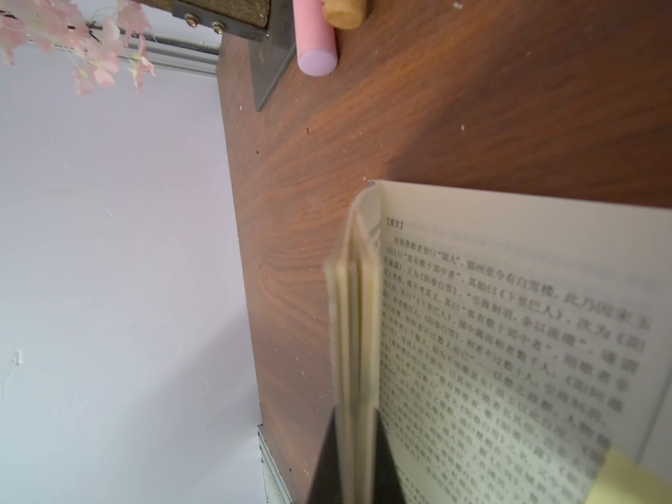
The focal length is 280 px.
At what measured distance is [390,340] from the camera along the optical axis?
15.8cm

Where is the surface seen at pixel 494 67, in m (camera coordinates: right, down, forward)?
(0.057, -0.061, 0.100)

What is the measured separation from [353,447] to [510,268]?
0.075 m

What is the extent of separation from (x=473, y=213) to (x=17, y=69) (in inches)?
27.19

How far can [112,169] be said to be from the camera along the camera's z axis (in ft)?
1.667

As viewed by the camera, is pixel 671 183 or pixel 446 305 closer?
pixel 671 183

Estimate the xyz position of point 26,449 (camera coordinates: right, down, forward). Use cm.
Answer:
(-48.6, 28.9, 44.8)

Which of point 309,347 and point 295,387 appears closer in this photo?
point 309,347

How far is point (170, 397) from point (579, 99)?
0.678m

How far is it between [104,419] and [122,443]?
0.175 feet

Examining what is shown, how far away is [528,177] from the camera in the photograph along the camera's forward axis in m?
0.093

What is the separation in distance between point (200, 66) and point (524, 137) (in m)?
0.660

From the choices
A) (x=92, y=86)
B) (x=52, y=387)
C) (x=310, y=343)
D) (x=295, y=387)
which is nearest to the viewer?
(x=310, y=343)

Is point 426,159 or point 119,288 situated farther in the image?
point 119,288

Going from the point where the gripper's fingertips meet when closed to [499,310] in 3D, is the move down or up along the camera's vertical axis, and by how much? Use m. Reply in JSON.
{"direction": "up", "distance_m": 0.031}

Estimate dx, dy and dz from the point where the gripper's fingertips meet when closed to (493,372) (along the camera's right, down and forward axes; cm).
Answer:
(5.9, -0.7, 1.4)

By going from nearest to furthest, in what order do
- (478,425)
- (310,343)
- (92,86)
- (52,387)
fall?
1. (478,425)
2. (310,343)
3. (92,86)
4. (52,387)

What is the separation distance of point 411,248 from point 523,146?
60 millimetres

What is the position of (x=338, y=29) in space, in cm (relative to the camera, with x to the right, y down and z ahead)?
(0.2, -13.2, 18.0)

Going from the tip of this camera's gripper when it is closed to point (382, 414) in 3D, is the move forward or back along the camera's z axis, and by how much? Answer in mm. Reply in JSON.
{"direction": "forward", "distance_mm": 74}

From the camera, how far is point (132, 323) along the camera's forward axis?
1.697ft

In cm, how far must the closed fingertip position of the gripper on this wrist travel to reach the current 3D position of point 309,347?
19.2

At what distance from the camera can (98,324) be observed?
0.493m

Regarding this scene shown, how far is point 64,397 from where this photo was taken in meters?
0.471

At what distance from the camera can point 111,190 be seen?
507mm

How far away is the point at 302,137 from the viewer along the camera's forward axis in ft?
0.798

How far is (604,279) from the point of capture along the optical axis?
0.255ft
